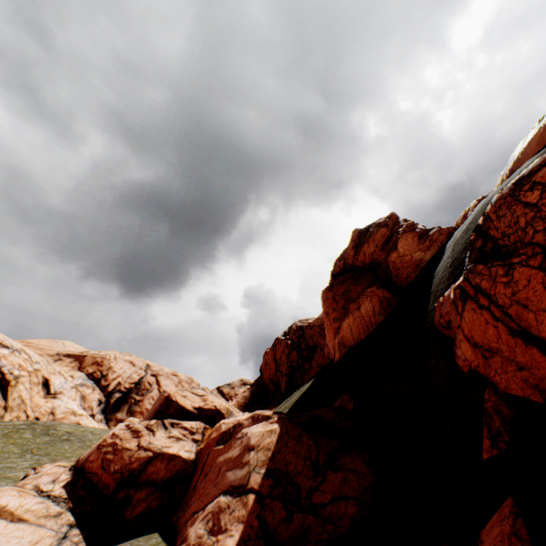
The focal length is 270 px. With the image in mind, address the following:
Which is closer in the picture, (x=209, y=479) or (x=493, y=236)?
(x=493, y=236)

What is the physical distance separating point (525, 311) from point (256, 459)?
31.4 ft

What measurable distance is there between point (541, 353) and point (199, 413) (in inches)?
725

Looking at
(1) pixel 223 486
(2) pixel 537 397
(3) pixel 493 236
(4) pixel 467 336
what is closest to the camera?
(2) pixel 537 397

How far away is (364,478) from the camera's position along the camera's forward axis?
8617 mm

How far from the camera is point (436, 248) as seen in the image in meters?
16.2

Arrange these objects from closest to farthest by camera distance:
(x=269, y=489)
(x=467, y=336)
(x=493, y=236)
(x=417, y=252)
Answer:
(x=493, y=236)
(x=467, y=336)
(x=269, y=489)
(x=417, y=252)

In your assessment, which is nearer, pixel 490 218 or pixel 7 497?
pixel 490 218

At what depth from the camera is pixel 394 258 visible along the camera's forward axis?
18.5 metres

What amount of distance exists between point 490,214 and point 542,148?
13.8 ft

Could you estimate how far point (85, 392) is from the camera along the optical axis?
157 ft

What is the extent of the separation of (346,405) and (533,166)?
11.8 metres

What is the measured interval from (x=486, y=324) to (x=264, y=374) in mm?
40026

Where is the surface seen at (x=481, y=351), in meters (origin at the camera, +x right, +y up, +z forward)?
(5.11, -1.93, 6.68)

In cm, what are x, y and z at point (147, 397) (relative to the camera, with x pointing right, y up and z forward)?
(-2648, -2612, 5744)

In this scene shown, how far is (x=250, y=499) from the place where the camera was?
8.77 meters

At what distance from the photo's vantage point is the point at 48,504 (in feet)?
38.4

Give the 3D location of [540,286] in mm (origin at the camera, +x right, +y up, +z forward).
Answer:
(4925, -244, 5027)

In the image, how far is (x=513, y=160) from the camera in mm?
9898

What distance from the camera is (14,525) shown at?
1035cm

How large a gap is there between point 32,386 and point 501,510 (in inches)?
1980

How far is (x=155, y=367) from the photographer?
6322 cm
